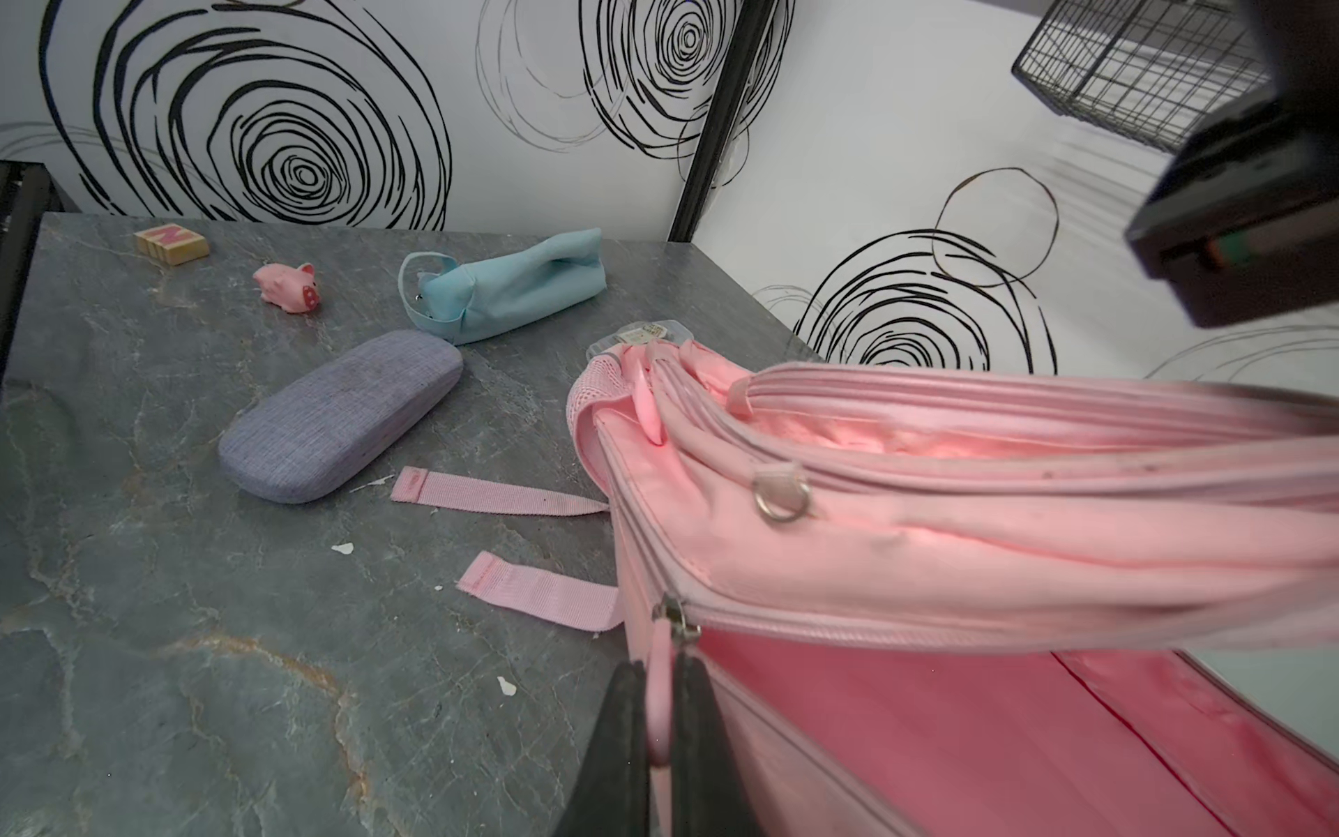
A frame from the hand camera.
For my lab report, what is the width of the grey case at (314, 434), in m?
Looks like 0.063 m.

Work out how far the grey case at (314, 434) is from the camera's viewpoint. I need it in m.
0.264 m from the camera.

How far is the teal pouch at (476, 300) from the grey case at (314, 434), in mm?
My estimate is 154 mm.

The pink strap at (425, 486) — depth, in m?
Estimated at 0.304 m.

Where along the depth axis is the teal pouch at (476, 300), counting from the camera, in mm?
375 mm.

